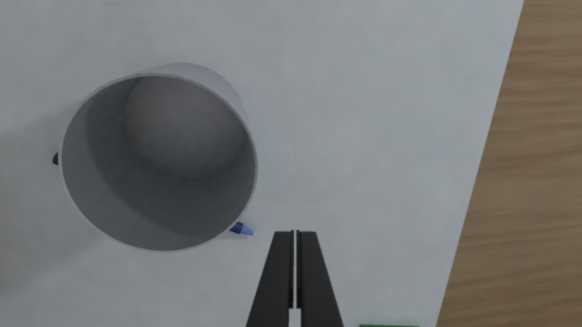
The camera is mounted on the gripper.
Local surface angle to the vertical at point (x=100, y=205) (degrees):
0 degrees
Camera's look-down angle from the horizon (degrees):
69 degrees
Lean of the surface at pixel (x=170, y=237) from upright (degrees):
0 degrees
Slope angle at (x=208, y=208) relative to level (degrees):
90 degrees
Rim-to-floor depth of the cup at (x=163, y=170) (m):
0.09 metres
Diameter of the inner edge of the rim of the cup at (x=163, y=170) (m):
0.08 metres
